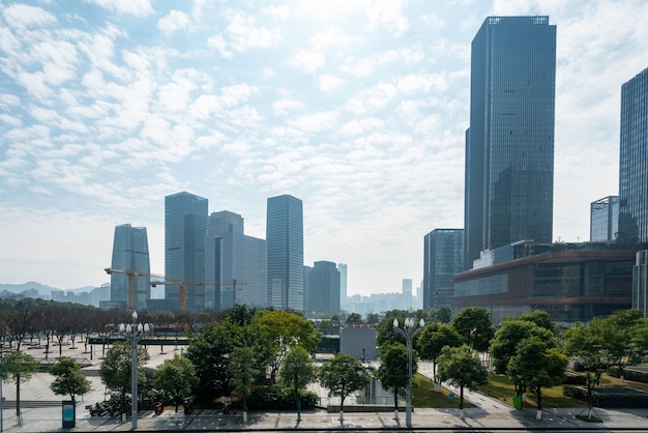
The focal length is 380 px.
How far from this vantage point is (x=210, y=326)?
43.1m

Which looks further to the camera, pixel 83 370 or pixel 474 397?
pixel 83 370

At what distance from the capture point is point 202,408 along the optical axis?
33938mm

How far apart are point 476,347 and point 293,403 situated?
2981cm

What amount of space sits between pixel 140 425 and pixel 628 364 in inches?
2129

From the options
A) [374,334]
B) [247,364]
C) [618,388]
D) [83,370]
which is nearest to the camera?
[247,364]

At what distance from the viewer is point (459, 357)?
1276 inches

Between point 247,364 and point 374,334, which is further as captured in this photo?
point 374,334

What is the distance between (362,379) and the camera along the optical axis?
31484mm

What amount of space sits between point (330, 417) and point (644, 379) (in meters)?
37.1

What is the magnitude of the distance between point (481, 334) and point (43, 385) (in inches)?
2226

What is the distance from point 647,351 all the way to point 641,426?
1519 centimetres

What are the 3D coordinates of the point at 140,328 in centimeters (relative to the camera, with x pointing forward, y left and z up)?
(2969, 1454, -889)

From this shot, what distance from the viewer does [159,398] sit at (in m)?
34.2

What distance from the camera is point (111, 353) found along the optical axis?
3247 cm

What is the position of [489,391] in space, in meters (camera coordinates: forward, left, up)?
(39.97, -17.59, -18.59)

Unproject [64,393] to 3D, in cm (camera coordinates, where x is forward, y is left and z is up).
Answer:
(3130, 2164, -1473)

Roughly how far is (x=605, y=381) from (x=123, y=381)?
165 ft

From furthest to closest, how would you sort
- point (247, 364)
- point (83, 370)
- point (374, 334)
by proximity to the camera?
1. point (374, 334)
2. point (83, 370)
3. point (247, 364)

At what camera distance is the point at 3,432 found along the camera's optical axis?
92.5 feet

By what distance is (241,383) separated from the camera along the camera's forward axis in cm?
3089

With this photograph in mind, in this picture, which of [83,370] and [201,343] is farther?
[83,370]

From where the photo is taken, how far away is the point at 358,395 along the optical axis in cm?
3778
